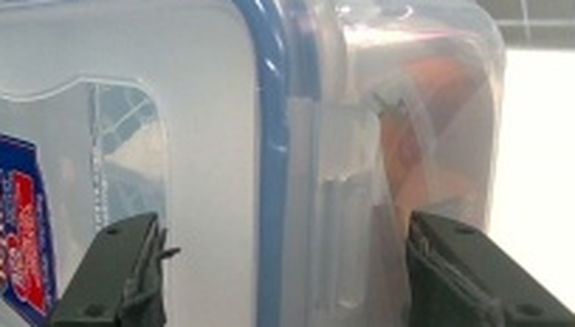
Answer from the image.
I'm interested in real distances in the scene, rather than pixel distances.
What's the length of the vector from the spot at pixel column 229, row 119 to the spot at pixel column 1, row 249?
=> 6.3 inches
Depth comparison between the spot at pixel column 1, row 249 and the spot at pixel column 147, row 26: which is farther?
=> The spot at pixel column 1, row 249
Checking: how far is the spot at pixel column 15, row 63 from my camera right now?
=> 7.3 inches
Can you see whether the spot at pixel column 421, row 204 or the spot at pixel column 57, row 210 is farther from the camera?
=> The spot at pixel column 57, row 210
Could you estimate how far the spot at pixel column 438, row 136 is from the camera?
=> 4.3 inches
